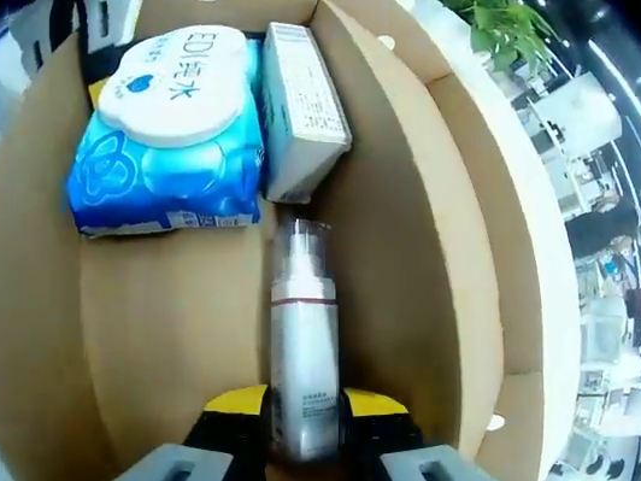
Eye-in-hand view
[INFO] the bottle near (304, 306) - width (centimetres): 2.8
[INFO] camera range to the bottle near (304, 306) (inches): 4.1
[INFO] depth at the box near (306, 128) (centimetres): 9.0
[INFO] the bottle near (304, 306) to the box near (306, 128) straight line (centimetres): 7.4
